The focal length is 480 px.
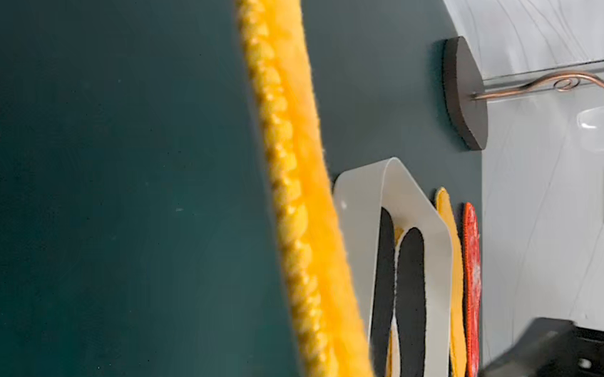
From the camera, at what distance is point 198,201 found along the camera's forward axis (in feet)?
0.72

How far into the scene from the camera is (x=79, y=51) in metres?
0.18

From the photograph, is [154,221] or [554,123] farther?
[554,123]

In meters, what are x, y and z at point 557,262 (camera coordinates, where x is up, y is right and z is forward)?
(-0.115, 0.424, 0.750)

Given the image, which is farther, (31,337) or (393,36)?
(393,36)

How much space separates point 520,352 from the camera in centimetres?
20.5

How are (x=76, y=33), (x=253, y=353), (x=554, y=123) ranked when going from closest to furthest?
(x=76, y=33) → (x=253, y=353) → (x=554, y=123)

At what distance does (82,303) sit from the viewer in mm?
171

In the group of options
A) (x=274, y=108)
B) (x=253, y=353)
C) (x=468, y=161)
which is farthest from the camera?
(x=468, y=161)

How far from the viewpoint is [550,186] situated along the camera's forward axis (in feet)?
2.54

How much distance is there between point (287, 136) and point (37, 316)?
0.11m

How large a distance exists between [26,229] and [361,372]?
0.12 metres

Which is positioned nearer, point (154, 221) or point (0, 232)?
point (0, 232)

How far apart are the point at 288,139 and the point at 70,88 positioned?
11.2 cm

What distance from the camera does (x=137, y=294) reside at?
0.19m

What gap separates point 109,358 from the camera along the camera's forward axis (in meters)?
0.18

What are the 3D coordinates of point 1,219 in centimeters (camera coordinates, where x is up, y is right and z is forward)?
(-0.9, -8.8, 15.2)

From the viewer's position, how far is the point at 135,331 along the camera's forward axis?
188 mm

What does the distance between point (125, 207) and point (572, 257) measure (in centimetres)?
75.5

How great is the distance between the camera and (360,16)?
0.38 metres

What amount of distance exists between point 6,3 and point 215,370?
15.5 cm

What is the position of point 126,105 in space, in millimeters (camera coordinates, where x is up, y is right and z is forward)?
(30, -66, 192)

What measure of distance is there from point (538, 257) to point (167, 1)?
739 mm
